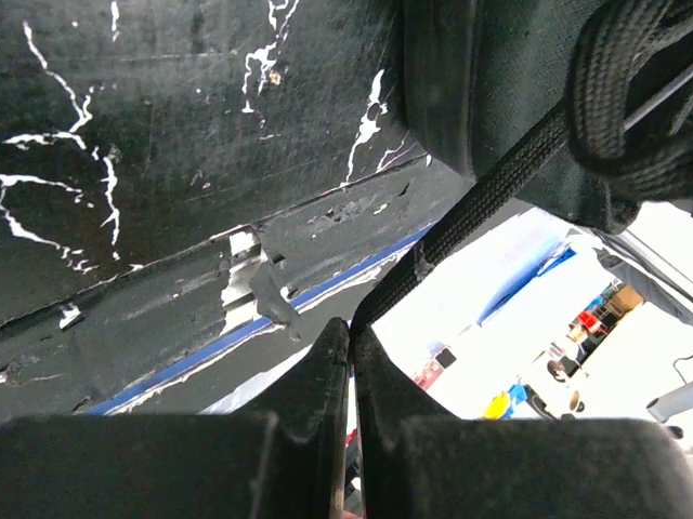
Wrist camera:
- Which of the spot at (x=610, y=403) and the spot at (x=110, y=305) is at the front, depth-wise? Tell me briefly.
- Closer: the spot at (x=110, y=305)
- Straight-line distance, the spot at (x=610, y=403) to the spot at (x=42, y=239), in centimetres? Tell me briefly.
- About 302.5 cm.
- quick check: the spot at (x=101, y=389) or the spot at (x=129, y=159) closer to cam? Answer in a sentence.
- The spot at (x=129, y=159) is closer to the camera.
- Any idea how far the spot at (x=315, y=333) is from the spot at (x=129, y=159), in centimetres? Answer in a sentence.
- It's about 17.3 cm.
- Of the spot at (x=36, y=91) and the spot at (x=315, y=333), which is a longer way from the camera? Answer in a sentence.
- The more distant is the spot at (x=315, y=333).
